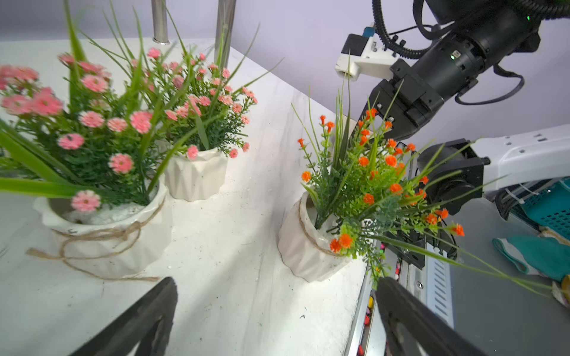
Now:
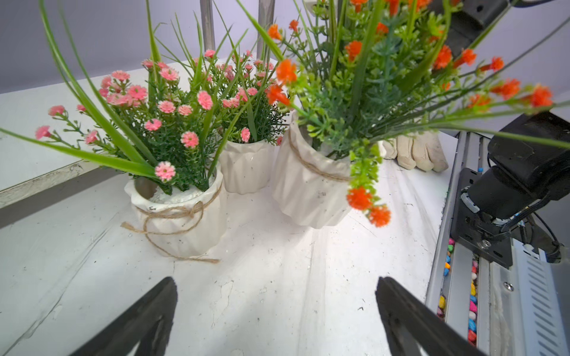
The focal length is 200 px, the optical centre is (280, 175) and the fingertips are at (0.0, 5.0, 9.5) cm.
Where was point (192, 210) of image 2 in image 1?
[126, 231]
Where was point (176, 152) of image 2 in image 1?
[106, 169]
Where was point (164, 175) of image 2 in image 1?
[84, 207]
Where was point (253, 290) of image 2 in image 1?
[197, 308]
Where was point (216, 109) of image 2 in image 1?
[160, 118]
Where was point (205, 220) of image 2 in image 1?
[143, 239]
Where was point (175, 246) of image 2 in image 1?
[105, 268]
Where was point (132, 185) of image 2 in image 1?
[44, 200]
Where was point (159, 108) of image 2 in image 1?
[81, 120]
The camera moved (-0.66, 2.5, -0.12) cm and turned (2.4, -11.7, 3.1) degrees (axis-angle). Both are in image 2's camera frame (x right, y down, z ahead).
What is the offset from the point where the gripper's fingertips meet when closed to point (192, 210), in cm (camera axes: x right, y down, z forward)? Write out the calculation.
In image 1: (126, 231)
Lens distortion: small
Without the rotation = (126, 231) rotated by (-2.4, 11.7, -3.1) degrees = (184, 239)
Parallax in y = 239 − 210 = 29 px
Pixels from centre = 239 − 175 = 64 px
Depth = (focal length × move down − pixels from centre × move ahead) / parallax = (200 × 2.5 − 64 × (-0.12)) / 29 = (500 − (-7.68)) / 29 = 507.68 / 29 = 17.5 cm
Right of the camera ≈ -7.7 cm
Down from the camera ≈ 2.9 cm
Offset = (right, down, depth) − fingertips = (-7.7, 2.9, 17.5) − (0.0, 5.0, 9.5) = (-7.7, -2.1, 8.0) cm
Between the fingers? no
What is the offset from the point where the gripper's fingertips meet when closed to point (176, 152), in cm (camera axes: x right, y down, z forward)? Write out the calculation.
In image 1: (106, 169)
Lens distortion: small
Without the rotation = (106, 169) rotated by (-2.4, 11.7, -3.1) degrees = (168, 185)
Parallax in y = 185 − 152 = 33 px
Pixels from centre = 185 − 175 = 10 px
Depth = (focal length × move down − pixels from centre × move ahead) / parallax = (200 × 2.5 − 10 × (-0.12)) / 33 = (500 − (-1.2)) / 33 = 501.2 / 33 = 15.2 cm
Right of the camera = (x − centre x) × depth / focal length = (176 − 280) × 15.2 / 200 = -7.9 cm
Down from the camera = (y − centre y) × depth / focal length = (152 − 175) × 15.2 / 200 = -1.7 cm
Offset = (right, down, depth) − fingertips = (-7.9, -1.7, 15.2) − (0.0, 5.0, 9.5) = (-7.9, -6.7, 5.7) cm
Between the fingers? no
